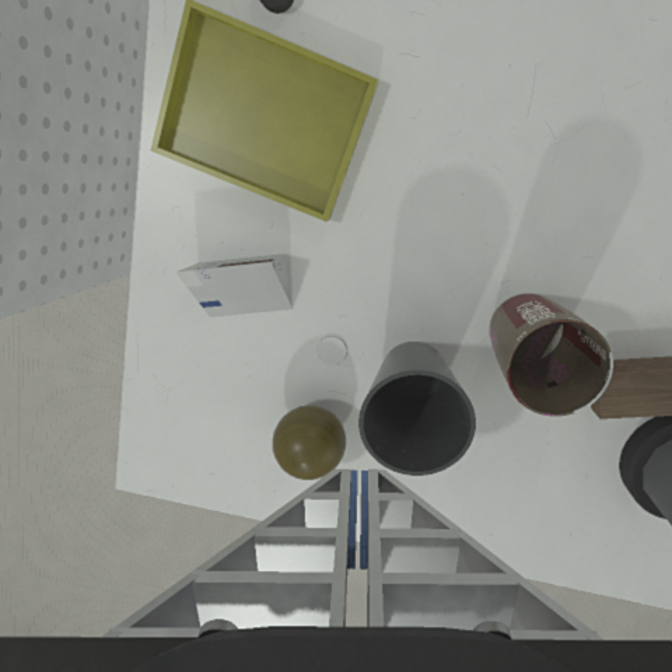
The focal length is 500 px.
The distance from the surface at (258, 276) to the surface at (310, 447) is 5.0 inches.
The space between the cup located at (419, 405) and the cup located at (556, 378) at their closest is 1.0 inches.
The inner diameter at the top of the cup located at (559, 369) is 2.3 inches.
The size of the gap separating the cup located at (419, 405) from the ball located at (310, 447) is 1.4 inches.
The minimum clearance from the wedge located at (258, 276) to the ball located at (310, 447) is 2.9 inches.
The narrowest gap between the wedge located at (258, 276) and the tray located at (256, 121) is 1.4 inches.
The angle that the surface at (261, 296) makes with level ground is 43 deg.
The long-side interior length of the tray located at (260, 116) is 4.7 inches.
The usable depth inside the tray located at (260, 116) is 0.5 inches.
